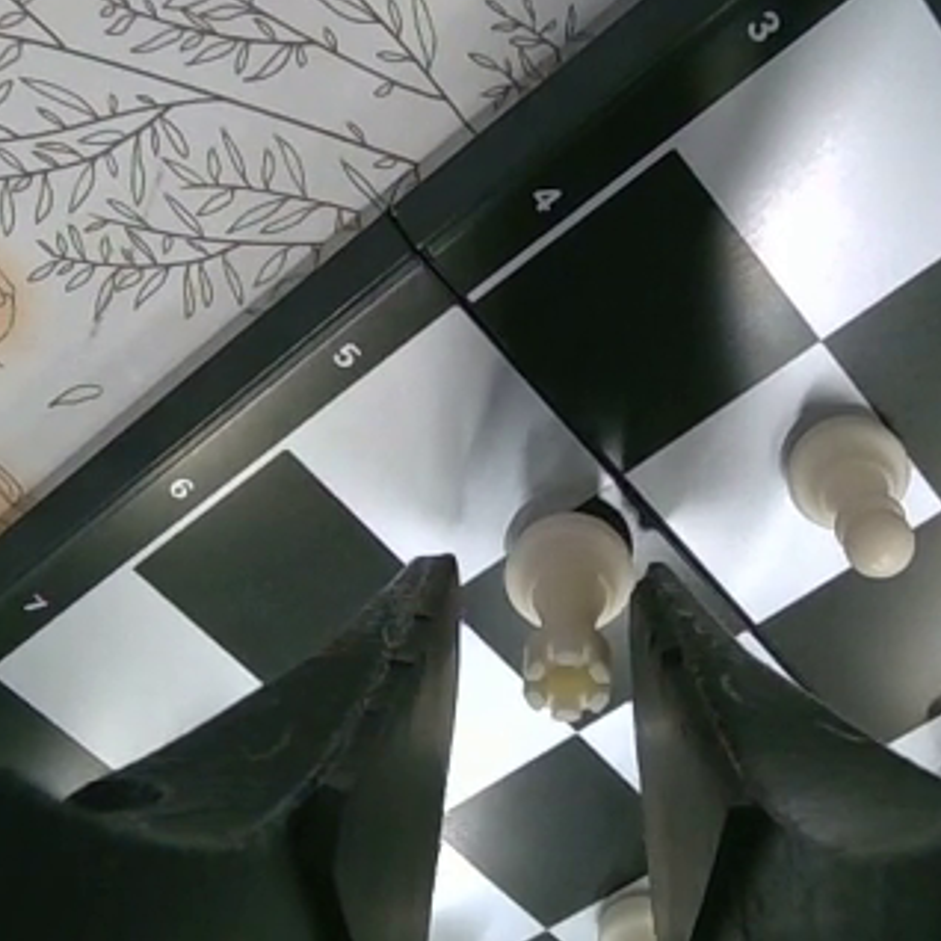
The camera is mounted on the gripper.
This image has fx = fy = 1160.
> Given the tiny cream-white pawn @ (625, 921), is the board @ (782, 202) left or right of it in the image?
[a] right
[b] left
a
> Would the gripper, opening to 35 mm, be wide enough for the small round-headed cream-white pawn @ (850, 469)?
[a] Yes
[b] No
a
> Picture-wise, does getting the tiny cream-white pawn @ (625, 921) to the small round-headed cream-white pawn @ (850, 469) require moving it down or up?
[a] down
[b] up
b
